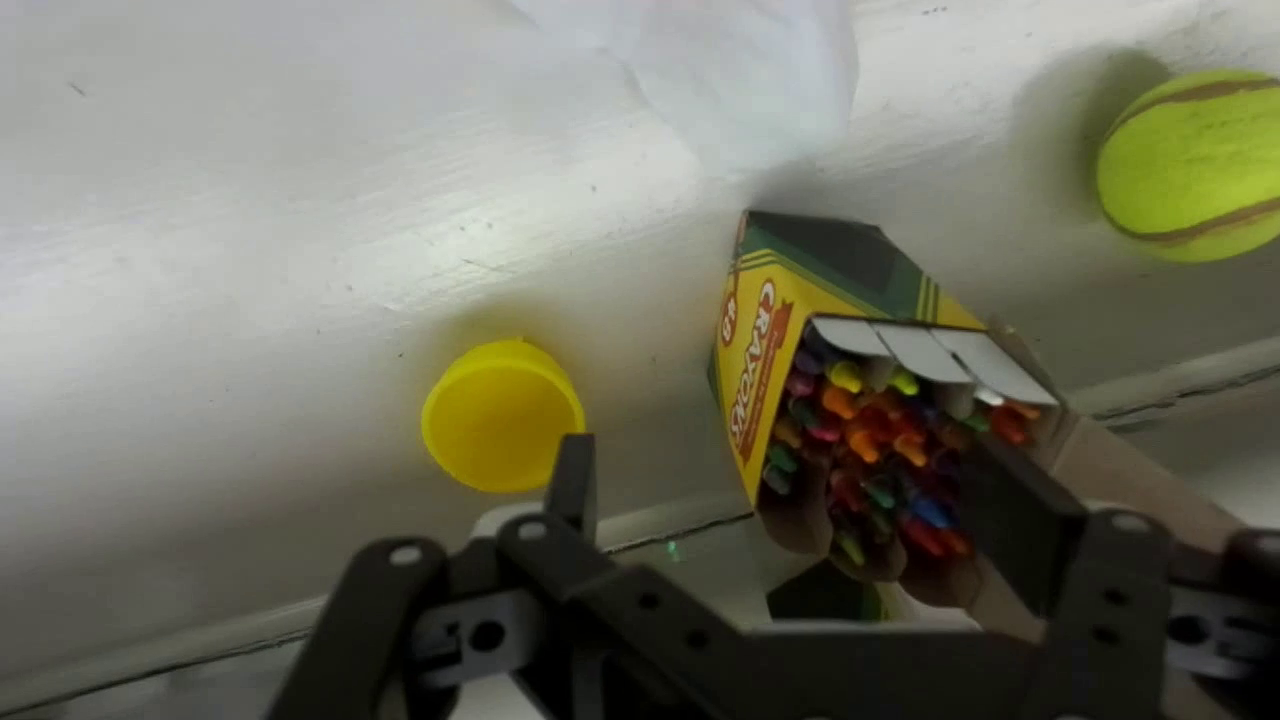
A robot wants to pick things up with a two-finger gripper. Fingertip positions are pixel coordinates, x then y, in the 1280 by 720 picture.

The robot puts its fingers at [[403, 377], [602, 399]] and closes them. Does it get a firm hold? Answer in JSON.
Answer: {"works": true}

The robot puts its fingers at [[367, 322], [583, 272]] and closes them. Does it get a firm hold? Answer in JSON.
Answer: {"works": false, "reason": "slips"}

